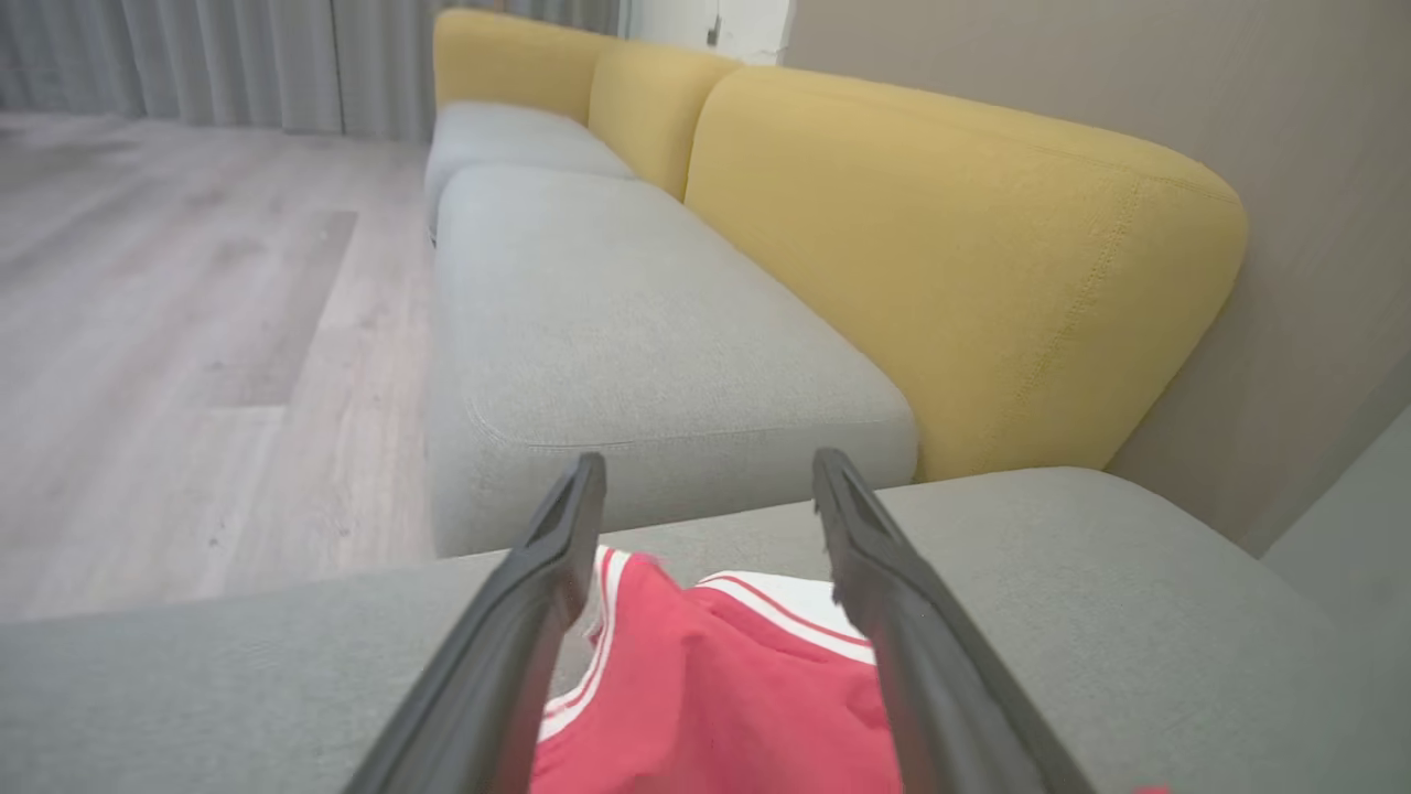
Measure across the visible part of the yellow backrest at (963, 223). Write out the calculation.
Real size ~ 44.6 cm
Opposite edges: (920, 428), (988, 106)
Size in pixels = sqrt((988 - 920)**2 + (428 - 106)**2) = 329 px
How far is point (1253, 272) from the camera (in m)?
0.65
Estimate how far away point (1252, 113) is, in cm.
63.2
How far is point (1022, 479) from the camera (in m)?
0.55
